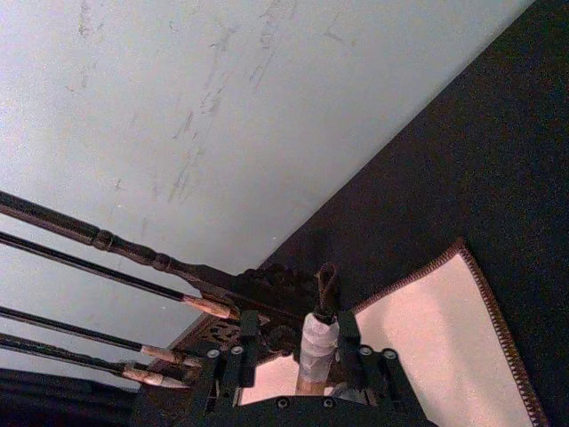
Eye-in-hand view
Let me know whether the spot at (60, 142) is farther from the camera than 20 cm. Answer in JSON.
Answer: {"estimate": true}
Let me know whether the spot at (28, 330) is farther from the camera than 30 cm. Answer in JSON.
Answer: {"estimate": true}
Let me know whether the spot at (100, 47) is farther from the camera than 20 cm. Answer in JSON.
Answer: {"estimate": true}
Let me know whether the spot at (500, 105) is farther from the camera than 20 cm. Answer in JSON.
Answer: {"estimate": true}
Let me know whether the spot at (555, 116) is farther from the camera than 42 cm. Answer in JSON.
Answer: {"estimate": false}
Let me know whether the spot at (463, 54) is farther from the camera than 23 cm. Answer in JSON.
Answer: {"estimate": true}
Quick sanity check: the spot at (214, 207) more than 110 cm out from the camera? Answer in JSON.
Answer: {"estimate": false}
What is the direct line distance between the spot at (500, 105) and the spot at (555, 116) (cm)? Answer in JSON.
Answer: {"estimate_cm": 4.4}
